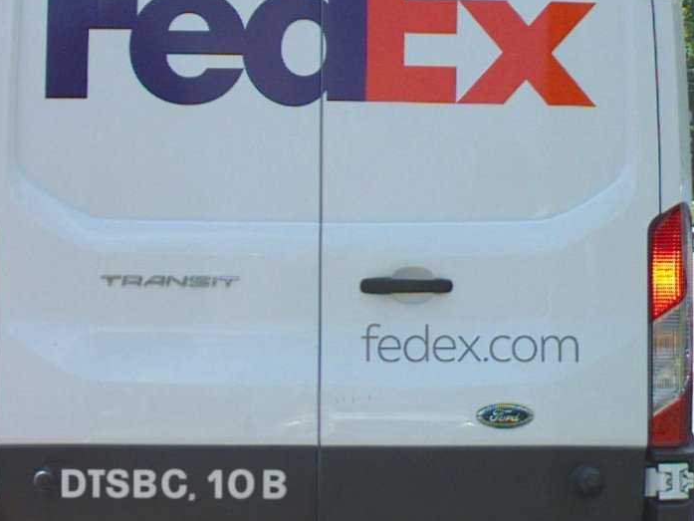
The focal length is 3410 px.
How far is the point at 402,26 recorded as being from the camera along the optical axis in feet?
28.7

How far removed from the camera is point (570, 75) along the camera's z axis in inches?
344

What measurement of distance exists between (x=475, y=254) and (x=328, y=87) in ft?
1.87

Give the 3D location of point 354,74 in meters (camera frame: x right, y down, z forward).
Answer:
(0.02, -0.47, 8.71)

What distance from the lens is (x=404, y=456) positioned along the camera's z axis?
8.62 m

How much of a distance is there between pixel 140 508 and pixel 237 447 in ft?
0.99

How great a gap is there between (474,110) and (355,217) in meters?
0.41

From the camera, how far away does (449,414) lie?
28.3 ft

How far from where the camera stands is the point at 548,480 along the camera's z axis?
8.62 meters

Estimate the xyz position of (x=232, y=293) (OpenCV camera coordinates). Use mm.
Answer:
(-291, 84, 8693)

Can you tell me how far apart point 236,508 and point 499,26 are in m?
1.40

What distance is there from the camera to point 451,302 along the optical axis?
866 centimetres

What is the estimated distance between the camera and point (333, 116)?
874 cm

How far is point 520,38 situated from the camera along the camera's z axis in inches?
344

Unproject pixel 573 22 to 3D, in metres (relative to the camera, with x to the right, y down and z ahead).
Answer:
(0.58, -0.60, 8.72)

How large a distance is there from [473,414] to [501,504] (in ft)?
0.77

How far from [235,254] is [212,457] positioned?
1.69 ft

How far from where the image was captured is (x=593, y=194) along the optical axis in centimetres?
871
